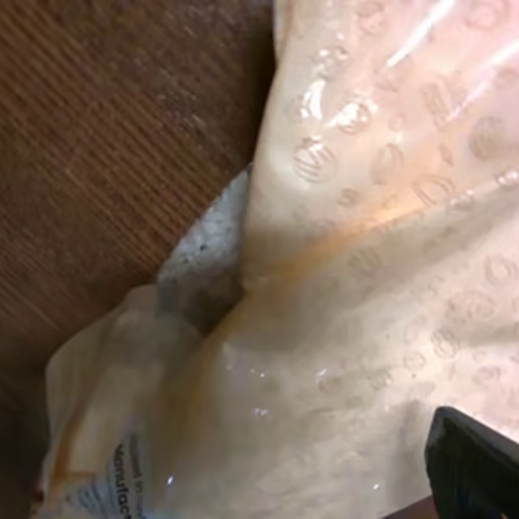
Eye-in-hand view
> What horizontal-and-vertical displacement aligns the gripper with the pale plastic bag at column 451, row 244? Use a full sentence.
To face the pale plastic bag at column 451, row 244 head-on, the hand should translate 2.1 in right and 1.3 in up.
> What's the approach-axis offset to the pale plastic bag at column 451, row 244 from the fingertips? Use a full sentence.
The along-axis distance from the fingertips to the pale plastic bag at column 451, row 244 works out to 0.7 in.
